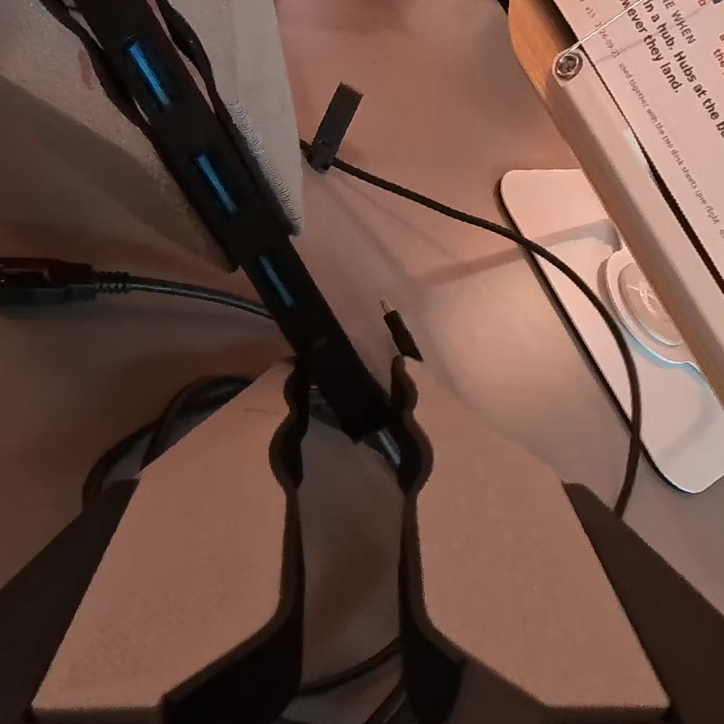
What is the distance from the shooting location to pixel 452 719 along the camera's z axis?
6.9cm

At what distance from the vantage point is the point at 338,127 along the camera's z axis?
1.017ft

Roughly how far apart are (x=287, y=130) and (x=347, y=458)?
0.475ft

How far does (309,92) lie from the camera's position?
34.1cm

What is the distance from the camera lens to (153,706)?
0.195ft

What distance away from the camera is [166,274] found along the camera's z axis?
0.784ft

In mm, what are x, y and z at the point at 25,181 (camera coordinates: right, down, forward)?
(-123, -64, 228)

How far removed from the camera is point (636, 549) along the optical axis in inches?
3.22

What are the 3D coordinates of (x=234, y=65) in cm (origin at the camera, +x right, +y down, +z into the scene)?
(-2.3, -5.2, 11.4)

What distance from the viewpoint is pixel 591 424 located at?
1.086 ft

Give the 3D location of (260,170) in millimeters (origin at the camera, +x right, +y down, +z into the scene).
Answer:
(-19, -35, 119)

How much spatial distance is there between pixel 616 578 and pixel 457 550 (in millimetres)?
20

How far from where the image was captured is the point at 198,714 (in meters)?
0.061

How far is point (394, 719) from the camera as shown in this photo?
0.623 feet
